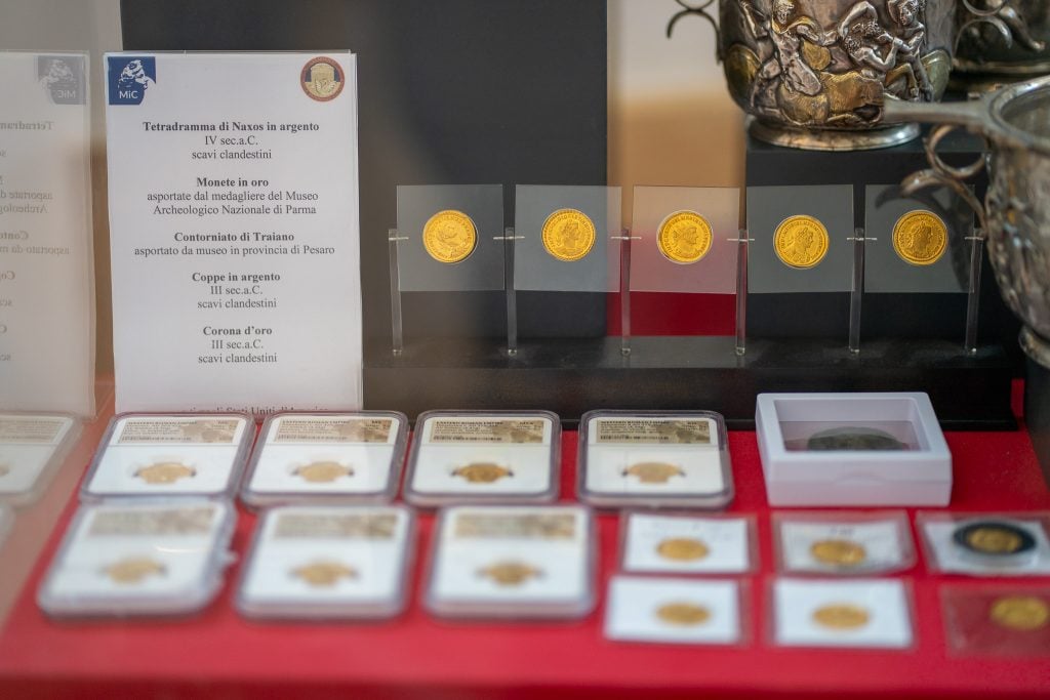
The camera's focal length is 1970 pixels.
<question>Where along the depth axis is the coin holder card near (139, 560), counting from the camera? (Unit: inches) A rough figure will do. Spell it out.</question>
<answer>twenty-seven inches</answer>
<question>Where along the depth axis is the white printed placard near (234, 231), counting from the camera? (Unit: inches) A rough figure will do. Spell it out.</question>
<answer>thirty-one inches</answer>
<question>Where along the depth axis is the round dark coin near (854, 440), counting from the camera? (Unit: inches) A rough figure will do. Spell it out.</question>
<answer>twenty-nine inches</answer>
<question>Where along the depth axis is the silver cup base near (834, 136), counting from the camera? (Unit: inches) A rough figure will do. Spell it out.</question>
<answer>thirty-one inches</answer>
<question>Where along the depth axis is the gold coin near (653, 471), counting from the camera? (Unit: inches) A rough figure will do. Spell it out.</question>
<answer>twenty-nine inches</answer>
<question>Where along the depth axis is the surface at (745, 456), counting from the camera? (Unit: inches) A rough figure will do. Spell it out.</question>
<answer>thirty inches</answer>
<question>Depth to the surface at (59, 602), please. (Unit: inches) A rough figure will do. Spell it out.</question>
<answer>twenty-seven inches</answer>
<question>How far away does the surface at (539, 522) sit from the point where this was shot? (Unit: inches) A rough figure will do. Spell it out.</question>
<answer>twenty-eight inches</answer>
